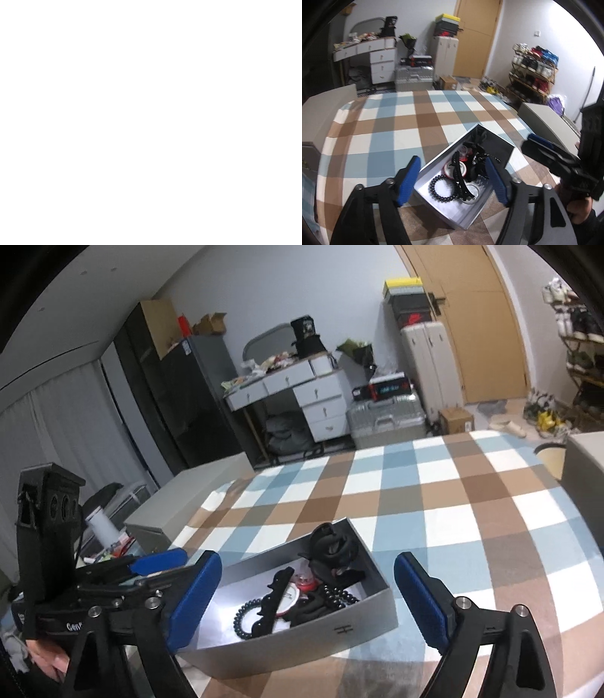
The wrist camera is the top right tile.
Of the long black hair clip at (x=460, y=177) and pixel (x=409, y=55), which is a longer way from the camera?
pixel (x=409, y=55)
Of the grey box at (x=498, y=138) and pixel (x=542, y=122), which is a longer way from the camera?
pixel (x=542, y=122)
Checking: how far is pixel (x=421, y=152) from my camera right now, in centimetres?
around 24.3cm
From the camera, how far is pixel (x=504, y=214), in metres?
around 0.160m
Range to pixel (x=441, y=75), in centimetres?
around 151.4cm
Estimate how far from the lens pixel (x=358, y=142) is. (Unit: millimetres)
around 217mm
